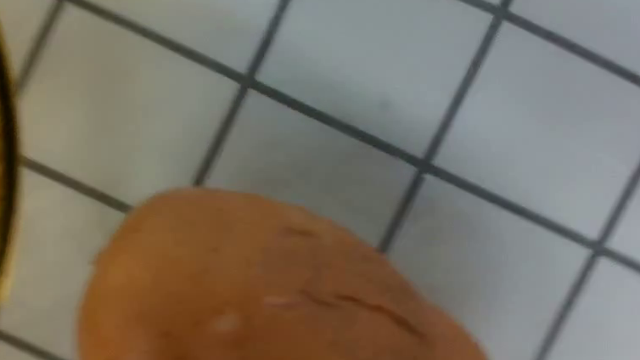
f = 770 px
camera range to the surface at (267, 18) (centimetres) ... 18.4
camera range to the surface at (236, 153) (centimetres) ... 18.2
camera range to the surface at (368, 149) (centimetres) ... 18.5
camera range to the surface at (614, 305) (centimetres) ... 18.8
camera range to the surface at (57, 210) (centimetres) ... 18.2
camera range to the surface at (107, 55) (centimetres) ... 18.1
